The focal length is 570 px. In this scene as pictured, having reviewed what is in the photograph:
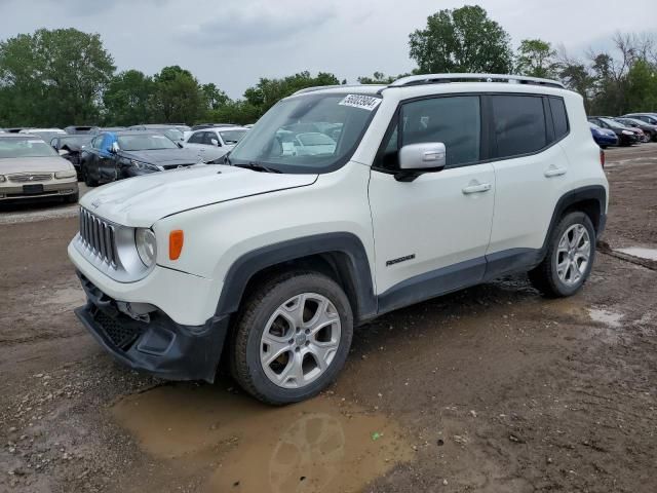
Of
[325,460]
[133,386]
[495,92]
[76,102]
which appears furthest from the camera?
[76,102]

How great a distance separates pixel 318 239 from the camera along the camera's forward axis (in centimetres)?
324

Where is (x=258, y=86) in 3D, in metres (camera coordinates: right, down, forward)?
(-6.79, -15.41, 54.75)

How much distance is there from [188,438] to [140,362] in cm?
50

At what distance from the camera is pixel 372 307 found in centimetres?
362

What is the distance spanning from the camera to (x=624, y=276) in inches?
230

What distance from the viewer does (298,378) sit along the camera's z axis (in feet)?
11.0

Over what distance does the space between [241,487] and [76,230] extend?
748cm

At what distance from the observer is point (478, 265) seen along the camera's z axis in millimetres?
4238

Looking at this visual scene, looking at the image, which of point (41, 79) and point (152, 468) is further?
point (41, 79)

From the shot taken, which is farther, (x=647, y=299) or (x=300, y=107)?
(x=647, y=299)

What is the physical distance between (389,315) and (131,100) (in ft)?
255

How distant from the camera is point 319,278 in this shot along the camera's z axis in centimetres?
333

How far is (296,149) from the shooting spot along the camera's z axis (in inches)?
152

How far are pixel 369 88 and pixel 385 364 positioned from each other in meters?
1.91

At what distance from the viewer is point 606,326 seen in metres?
4.53

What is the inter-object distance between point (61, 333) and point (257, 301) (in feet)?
7.67

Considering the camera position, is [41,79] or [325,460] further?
[41,79]

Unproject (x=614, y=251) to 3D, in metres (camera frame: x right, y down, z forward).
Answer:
(3.48, 0.06, 6.90)

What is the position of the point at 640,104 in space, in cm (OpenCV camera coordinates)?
(2979, -1360, 5425)

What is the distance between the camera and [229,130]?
610 inches

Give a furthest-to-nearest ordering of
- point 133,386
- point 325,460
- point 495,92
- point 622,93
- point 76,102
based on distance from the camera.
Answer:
point 76,102, point 622,93, point 495,92, point 133,386, point 325,460

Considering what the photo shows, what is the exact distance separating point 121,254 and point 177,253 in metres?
0.49
